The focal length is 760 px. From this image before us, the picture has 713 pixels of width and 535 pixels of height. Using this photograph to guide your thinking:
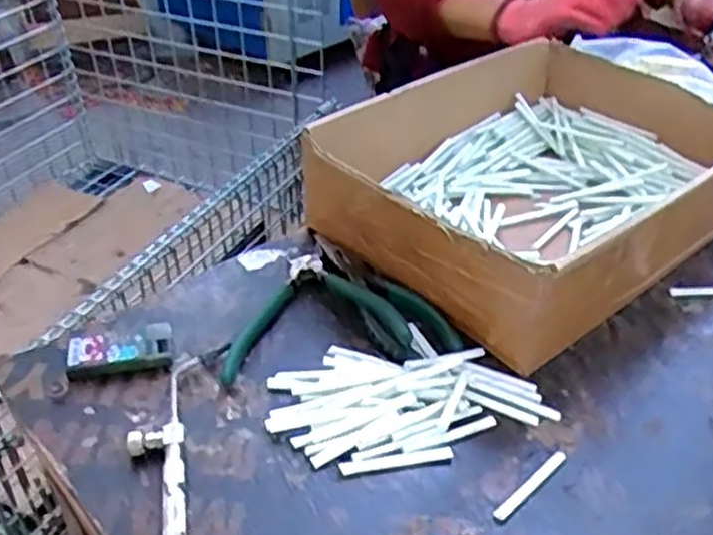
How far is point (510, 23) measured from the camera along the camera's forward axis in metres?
0.894

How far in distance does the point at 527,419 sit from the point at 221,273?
25.7 centimetres

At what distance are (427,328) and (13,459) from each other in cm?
51.7

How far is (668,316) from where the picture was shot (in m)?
0.561

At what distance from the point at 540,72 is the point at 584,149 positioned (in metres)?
0.091

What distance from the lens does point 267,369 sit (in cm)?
50.6

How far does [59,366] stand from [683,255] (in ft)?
1.554

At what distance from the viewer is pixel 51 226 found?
1401 millimetres

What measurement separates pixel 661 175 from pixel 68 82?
1.225m

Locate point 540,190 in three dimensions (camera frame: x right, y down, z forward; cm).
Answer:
(16.2, -6.7, 67.1)

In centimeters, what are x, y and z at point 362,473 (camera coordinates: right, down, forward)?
(0.3, 11.9, 44.2)

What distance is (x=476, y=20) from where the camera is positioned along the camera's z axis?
906mm

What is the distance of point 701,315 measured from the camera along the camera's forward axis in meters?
0.565

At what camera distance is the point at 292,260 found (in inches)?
23.31

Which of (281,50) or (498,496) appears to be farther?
(281,50)

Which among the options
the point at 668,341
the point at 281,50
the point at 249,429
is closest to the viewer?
the point at 249,429

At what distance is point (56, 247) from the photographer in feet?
4.450

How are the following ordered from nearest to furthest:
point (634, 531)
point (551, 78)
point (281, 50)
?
point (634, 531) < point (551, 78) < point (281, 50)

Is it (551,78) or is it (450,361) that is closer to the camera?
(450,361)

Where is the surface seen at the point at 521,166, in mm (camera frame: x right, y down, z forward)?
(149, -91, 691)

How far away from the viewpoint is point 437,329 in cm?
54.5

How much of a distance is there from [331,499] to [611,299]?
0.807 feet

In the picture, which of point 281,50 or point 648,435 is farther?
point 281,50
